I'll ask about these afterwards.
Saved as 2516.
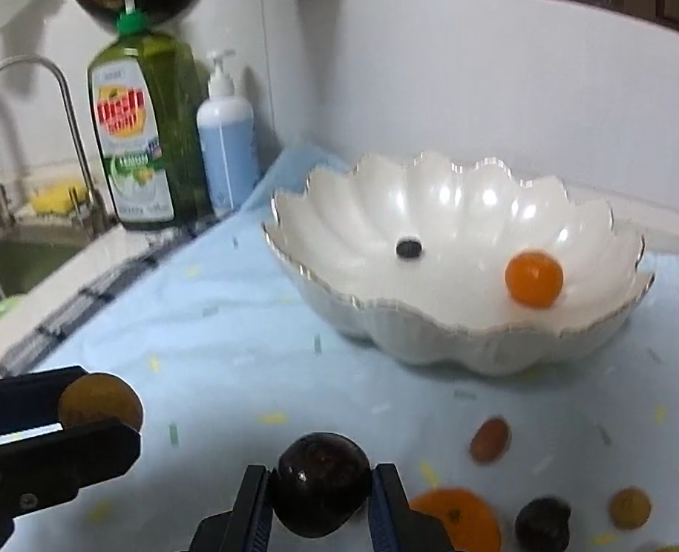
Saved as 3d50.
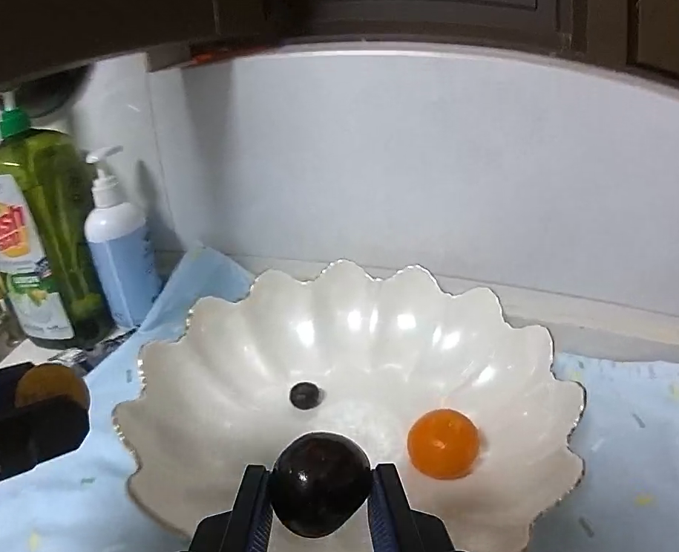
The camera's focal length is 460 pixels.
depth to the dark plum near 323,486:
4.0 inches
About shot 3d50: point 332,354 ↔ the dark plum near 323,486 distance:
10.5 inches
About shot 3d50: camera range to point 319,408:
12.8 inches
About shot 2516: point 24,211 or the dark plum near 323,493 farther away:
Point 24,211
